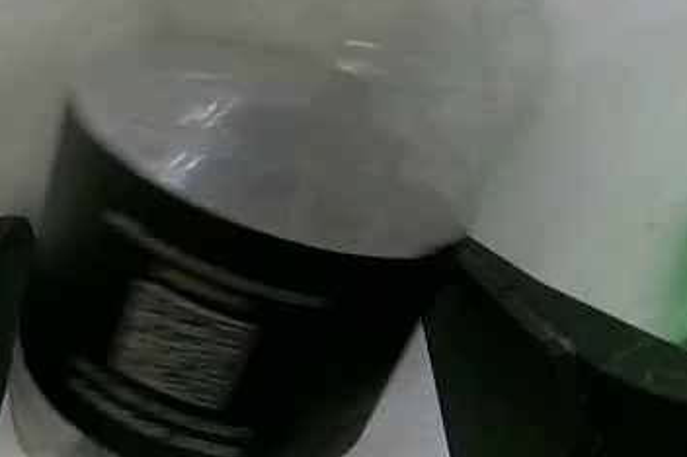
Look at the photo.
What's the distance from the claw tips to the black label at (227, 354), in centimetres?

about 4.1 centimetres

